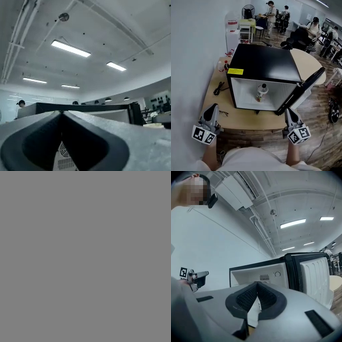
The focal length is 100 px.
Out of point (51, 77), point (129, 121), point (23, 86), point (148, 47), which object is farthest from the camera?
point (51, 77)

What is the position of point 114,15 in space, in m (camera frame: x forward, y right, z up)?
(2.453, 0.852, 1.800)

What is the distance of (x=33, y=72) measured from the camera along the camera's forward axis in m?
5.220

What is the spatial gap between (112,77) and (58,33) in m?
3.998

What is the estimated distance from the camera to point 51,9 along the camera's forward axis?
2.150 m

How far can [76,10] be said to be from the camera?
2.326 metres

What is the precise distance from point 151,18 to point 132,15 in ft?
2.280

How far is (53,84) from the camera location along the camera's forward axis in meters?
5.900

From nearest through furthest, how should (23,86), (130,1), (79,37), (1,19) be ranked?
1. (1,19)
2. (130,1)
3. (79,37)
4. (23,86)

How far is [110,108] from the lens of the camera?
16.49 inches

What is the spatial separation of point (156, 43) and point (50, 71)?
5.252 meters

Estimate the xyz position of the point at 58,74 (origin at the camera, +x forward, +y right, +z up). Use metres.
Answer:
(6.069, -1.592, 0.636)

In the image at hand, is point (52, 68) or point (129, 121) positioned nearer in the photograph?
point (129, 121)

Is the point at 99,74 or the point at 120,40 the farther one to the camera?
the point at 99,74

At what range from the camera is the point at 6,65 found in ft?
9.366

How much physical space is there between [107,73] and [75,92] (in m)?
2.237

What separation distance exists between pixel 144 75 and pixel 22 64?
6.252m

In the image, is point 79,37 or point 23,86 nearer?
point 79,37

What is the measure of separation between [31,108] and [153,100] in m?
6.849

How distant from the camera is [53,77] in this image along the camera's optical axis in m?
5.934

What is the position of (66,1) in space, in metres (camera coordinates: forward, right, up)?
(2.000, -0.369, 2.025)

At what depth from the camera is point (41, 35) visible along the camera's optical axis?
118.64 inches

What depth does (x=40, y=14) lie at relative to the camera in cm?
224.5
